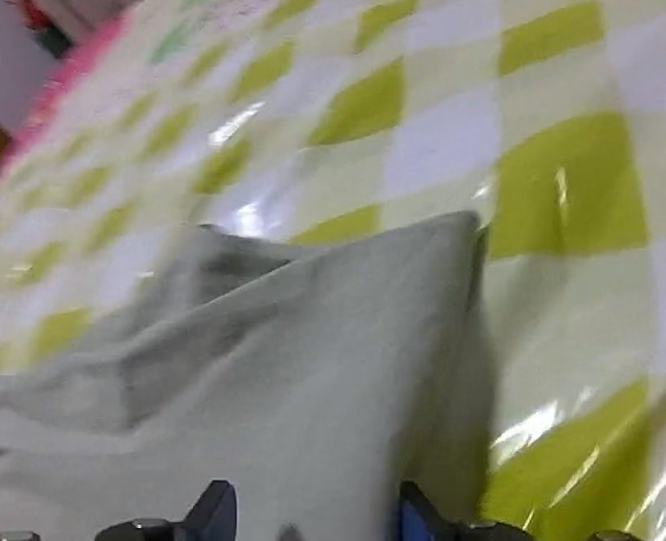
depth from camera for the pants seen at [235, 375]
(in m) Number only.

0.201

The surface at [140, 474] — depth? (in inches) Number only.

7.9

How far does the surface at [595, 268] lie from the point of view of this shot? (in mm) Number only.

172

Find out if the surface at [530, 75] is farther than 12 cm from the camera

yes

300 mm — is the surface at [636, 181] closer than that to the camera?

yes

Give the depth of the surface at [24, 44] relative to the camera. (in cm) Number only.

244.7

